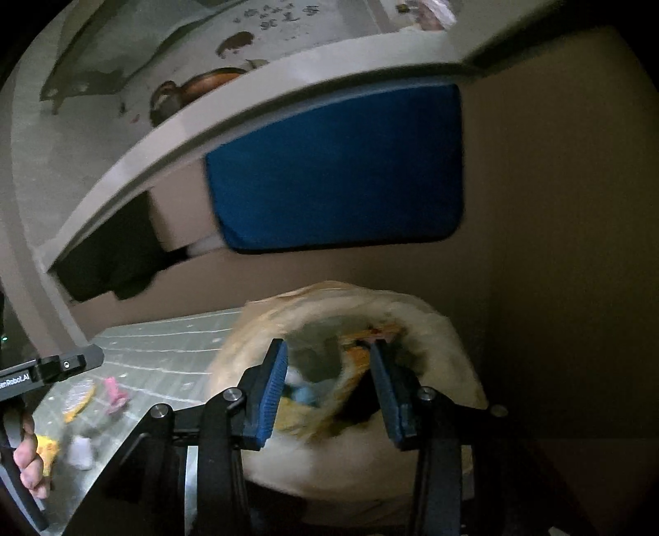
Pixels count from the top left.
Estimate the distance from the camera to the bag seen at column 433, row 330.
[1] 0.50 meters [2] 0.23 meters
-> 2
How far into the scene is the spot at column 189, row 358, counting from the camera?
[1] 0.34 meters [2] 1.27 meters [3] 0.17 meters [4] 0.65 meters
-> 1
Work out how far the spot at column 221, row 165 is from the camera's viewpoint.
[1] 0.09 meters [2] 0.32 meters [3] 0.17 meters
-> 2
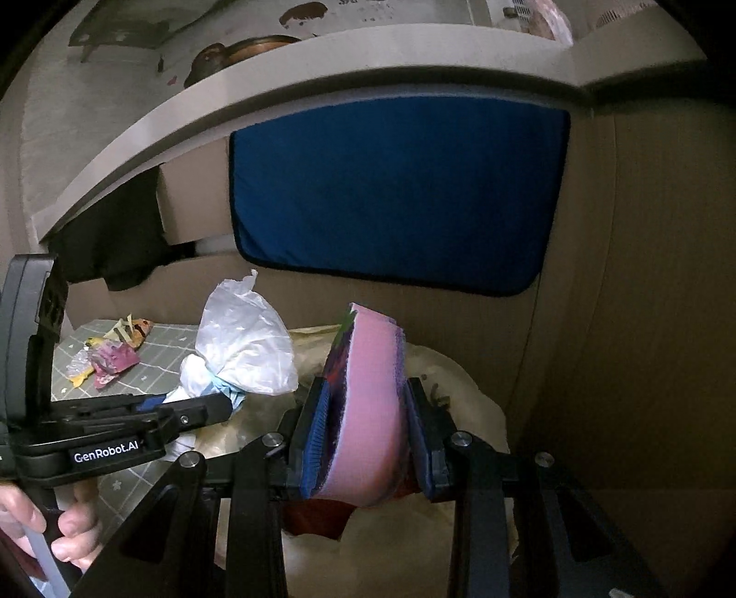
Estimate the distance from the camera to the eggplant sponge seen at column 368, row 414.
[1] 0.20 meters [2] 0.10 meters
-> 2
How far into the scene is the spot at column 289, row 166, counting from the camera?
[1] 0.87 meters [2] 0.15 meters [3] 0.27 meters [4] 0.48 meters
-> 3
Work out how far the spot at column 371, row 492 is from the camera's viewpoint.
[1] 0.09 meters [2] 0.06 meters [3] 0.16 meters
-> 1
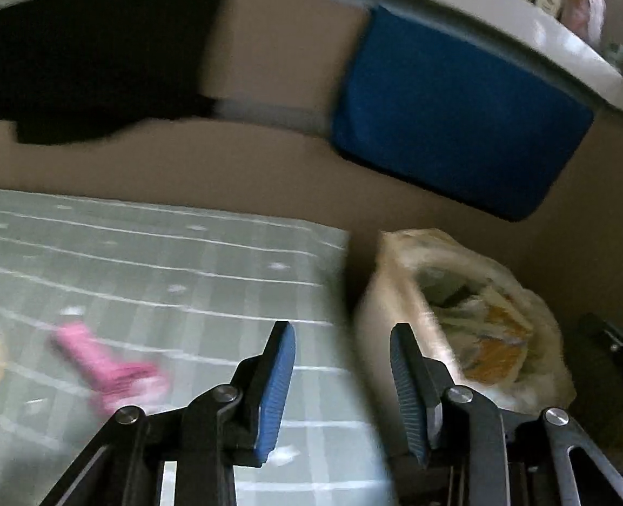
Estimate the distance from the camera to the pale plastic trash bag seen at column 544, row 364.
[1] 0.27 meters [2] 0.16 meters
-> 1
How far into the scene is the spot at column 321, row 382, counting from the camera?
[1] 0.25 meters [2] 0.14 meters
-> 1
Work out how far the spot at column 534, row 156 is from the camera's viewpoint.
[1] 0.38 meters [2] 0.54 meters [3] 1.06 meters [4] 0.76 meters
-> 1
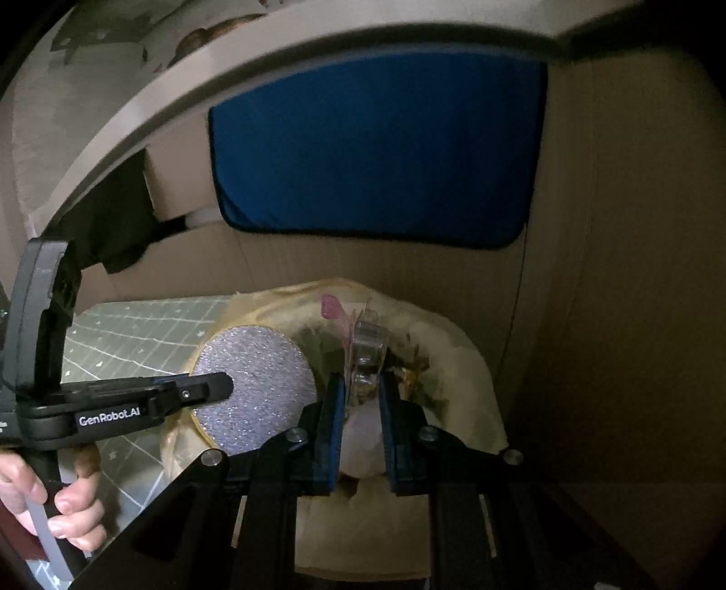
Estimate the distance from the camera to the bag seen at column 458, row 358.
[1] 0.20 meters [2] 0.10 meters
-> 1
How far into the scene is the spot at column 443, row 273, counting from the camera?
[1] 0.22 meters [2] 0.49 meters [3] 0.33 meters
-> 3
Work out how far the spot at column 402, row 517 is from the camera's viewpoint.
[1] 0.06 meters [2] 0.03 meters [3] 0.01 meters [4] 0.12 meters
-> 4
